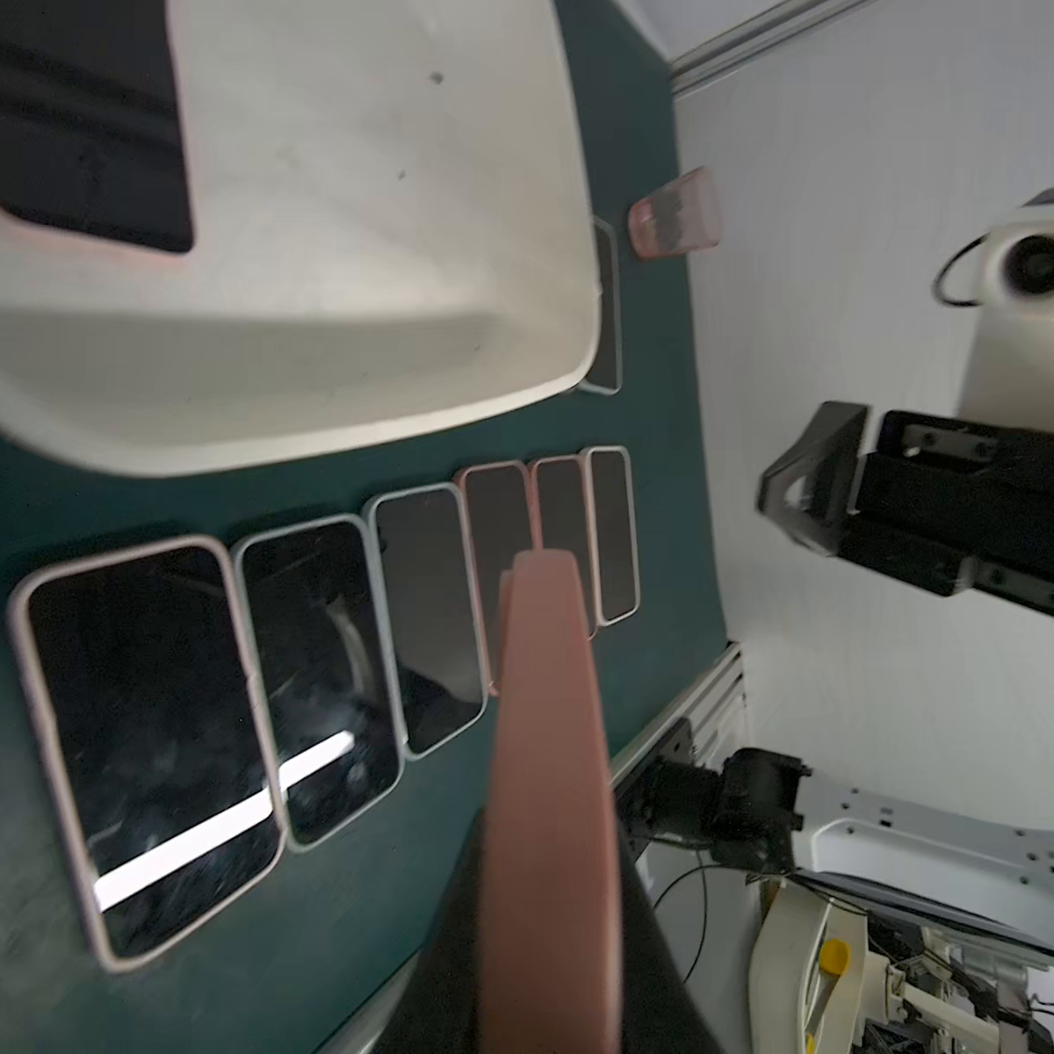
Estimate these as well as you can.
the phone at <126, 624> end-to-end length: 16 cm
